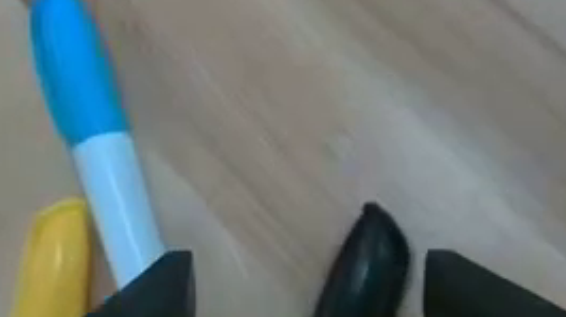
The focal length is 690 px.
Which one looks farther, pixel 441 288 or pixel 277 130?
pixel 277 130

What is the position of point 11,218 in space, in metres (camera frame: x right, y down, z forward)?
(-0.058, 0.013, 0.144)

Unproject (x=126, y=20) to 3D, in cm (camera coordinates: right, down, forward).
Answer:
(-3.6, -3.1, 15.5)

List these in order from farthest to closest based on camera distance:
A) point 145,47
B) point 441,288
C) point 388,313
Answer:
point 145,47, point 388,313, point 441,288

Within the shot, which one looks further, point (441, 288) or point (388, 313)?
point (388, 313)

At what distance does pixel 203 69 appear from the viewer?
5.96 inches

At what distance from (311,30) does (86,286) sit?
7.2 cm

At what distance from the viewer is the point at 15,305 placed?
5.35 inches

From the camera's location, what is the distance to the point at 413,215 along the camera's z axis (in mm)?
141

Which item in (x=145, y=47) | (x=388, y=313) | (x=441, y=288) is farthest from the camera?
(x=145, y=47)

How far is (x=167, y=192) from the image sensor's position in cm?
14.4

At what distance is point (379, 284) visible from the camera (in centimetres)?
13.2

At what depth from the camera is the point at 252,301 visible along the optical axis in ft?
0.453

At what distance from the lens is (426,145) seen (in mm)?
145

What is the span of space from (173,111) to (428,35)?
2.27 inches

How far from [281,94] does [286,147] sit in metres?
0.012

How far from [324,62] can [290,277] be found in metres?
0.047

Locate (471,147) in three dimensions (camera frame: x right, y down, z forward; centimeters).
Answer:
(3.8, -0.2, 14.4)

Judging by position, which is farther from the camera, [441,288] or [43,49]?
[43,49]

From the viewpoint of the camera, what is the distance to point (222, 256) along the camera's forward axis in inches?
5.53

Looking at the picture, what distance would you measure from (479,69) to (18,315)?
4.22 inches

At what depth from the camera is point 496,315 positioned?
3.25 inches
